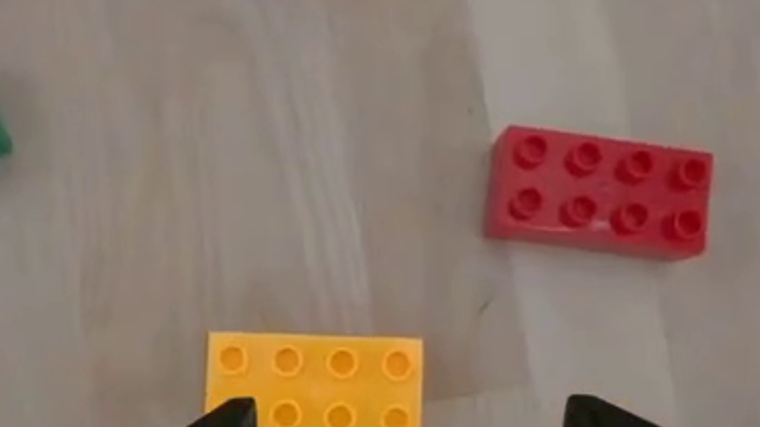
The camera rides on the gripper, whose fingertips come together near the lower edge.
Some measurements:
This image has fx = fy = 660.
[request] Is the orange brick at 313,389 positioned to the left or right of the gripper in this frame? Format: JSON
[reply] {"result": "left"}
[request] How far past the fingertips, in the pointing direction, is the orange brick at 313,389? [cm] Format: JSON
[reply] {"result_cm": 7.5}
